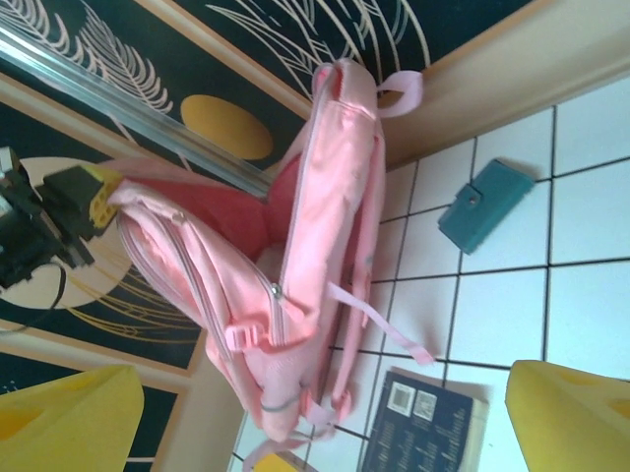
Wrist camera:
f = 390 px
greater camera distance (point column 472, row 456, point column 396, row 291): point column 396, row 291
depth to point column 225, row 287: 400 mm
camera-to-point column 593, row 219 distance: 356 mm
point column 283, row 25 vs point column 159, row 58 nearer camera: point column 283, row 25
